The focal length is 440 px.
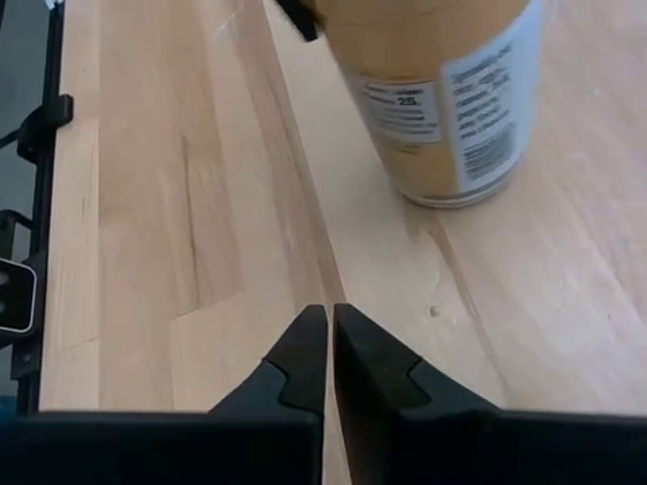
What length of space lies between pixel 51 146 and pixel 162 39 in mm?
117

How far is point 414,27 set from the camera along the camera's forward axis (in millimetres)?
101

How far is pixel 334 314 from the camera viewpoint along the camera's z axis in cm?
9.8

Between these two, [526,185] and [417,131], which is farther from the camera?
[526,185]

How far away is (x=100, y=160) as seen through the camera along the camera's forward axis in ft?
0.935

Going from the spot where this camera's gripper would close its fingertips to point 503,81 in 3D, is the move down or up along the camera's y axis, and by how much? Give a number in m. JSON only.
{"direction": "up", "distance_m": 0.062}

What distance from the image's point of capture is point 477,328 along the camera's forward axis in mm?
167

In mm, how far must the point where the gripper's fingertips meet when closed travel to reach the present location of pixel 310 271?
91

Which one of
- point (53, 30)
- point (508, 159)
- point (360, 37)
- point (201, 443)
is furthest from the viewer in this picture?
point (53, 30)

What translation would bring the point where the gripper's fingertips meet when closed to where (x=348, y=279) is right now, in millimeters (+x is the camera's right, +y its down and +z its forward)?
(10, -3, 82)

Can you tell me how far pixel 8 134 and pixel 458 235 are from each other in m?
2.537

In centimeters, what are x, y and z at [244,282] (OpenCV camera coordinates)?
(-3.9, 1.9, 21.0)

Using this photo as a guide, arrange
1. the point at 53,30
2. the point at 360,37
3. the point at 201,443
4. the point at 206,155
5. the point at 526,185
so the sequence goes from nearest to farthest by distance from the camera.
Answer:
1. the point at 201,443
2. the point at 360,37
3. the point at 526,185
4. the point at 206,155
5. the point at 53,30

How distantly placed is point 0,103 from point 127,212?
2642mm

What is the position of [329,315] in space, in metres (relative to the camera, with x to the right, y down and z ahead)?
(0.002, 0.030, 0.179)

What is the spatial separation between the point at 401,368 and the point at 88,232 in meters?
0.253

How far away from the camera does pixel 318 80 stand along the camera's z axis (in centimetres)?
24.0

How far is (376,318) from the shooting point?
18.1 centimetres

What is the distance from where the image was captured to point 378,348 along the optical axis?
7.9 centimetres

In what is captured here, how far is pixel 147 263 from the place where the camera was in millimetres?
236

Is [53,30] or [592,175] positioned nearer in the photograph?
[592,175]

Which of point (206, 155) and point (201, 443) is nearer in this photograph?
point (201, 443)

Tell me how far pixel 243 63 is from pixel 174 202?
98 mm

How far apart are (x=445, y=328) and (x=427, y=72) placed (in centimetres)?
9.8

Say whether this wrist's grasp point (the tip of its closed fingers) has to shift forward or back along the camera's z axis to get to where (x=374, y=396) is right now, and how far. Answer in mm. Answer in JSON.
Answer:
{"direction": "back", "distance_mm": 42}

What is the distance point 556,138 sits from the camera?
183mm

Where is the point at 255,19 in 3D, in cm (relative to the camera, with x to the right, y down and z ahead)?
(-4.5, -14.5, 27.9)
